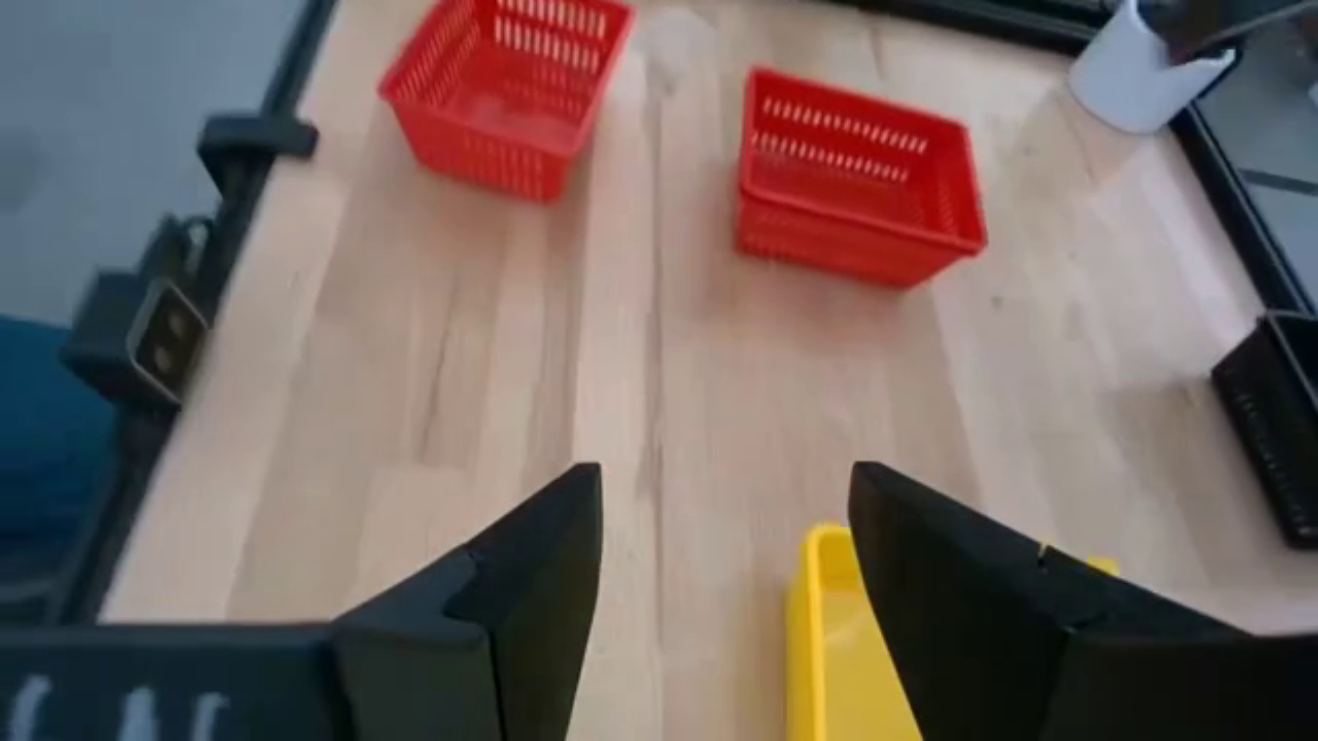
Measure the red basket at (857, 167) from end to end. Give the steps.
True size: about 15.9 cm
Edge pixels: (742, 157), (981, 213)
Size in pixels = sqrt((981 - 742)^2 + (213 - 157)^2) = 245 px
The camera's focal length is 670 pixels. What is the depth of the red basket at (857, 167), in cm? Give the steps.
Depth = focal length * true size / size in pixels = 670 * 15.9 / 245 = 43.5 cm
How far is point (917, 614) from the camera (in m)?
0.084
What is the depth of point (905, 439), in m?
0.385
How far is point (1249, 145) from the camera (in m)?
2.193
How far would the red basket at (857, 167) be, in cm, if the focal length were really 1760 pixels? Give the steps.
Depth = focal length * true size / size in pixels = 1760 * 15.9 / 245 = 114.2 cm
